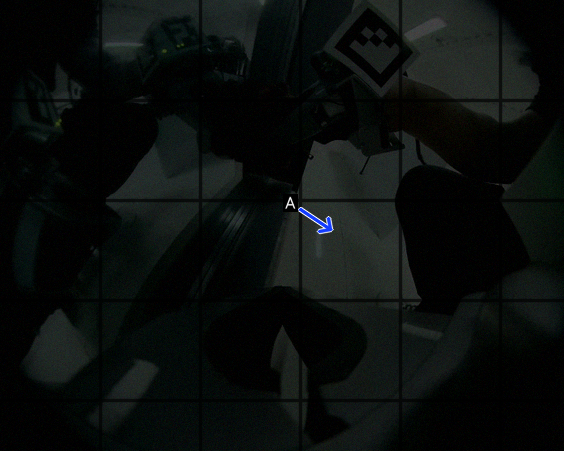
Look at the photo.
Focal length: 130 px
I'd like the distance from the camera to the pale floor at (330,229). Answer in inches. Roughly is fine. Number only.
20
